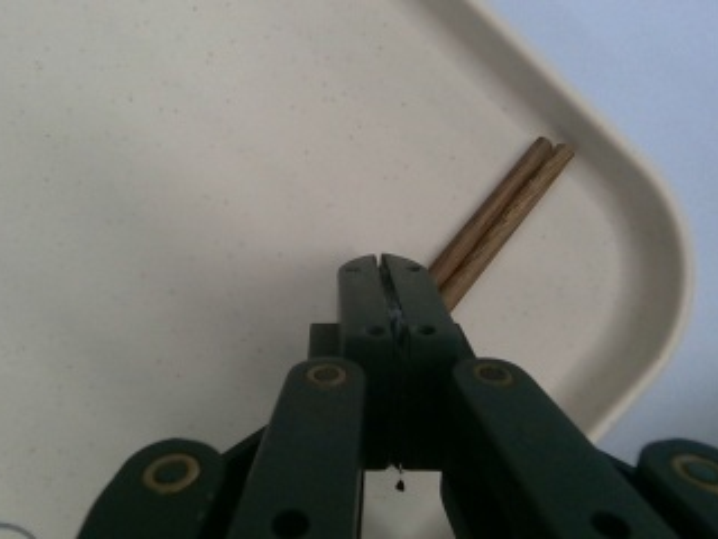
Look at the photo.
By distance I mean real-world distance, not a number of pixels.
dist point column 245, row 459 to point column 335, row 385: 15 millimetres
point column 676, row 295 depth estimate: 115 millimetres
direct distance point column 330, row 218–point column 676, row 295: 82 millimetres
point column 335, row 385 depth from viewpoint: 69 millimetres
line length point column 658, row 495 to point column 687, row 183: 97 millimetres
